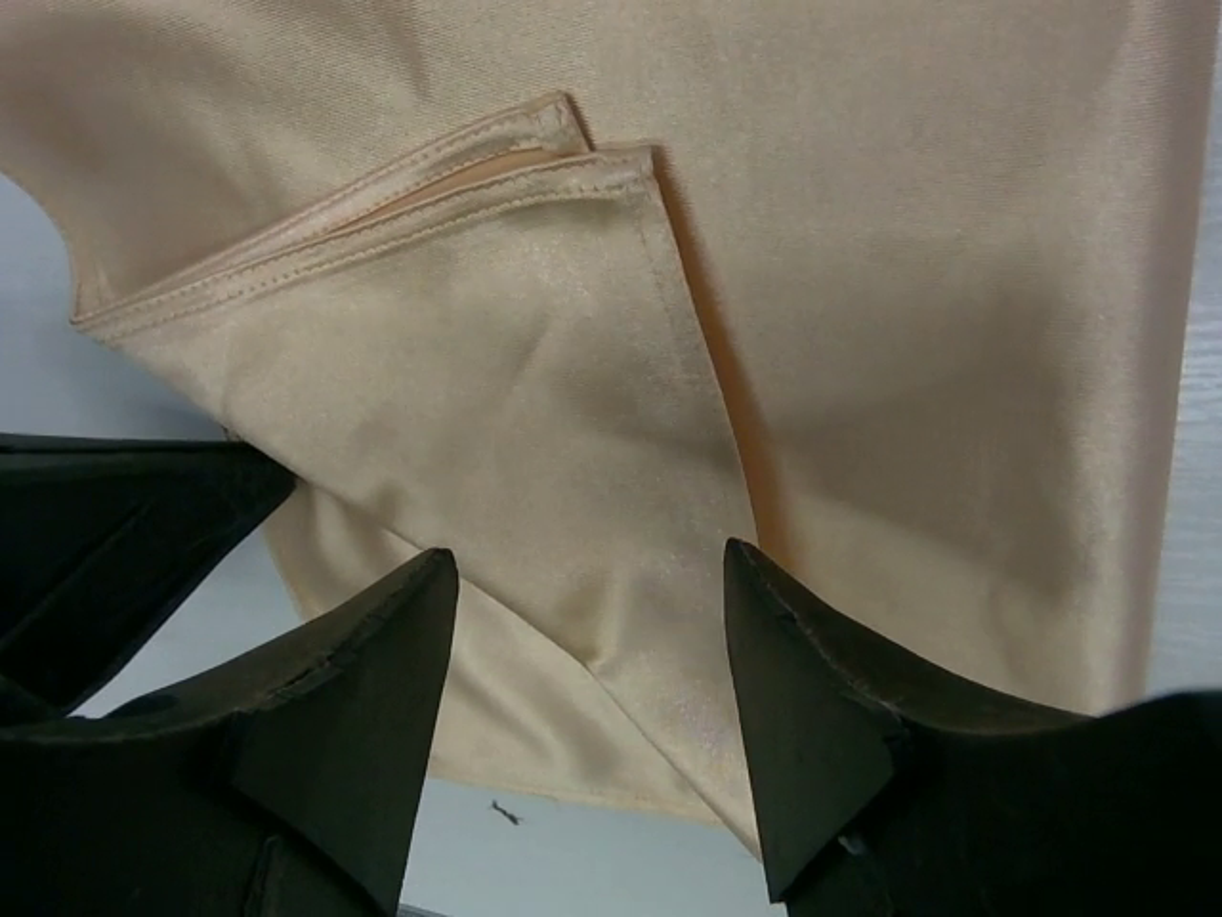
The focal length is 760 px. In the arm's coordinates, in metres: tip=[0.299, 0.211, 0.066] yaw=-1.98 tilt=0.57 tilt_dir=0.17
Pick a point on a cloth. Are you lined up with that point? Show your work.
Cloth: pixel (829, 297)
Where the gripper would land: (645, 485)
Gap right in the picture ~ 0.038 m
Gap up in the picture ~ 0.047 m
Picture right, in the arm's axes = (cos(yaw), sin(yaw)) = (cos(-1.98), sin(-1.98)) = (-0.398, -0.917)
Picture up, in the arm's axes = (-sin(yaw), cos(yaw)) = (0.917, -0.398)
Move = gap right * picture right + gap up * picture up = 0.038 * (-0.398, -0.917) + 0.047 * (0.917, -0.398) = (0.028, -0.054) m
New position = tip + move = (0.299, 0.211) + (0.028, -0.054) = (0.327, 0.157) m
Distance to move = sqrt(0.028**2 + (-0.054)**2) = 0.061 m
Lined up (within 0.02 m)? 0.061 >= 0.02, so no
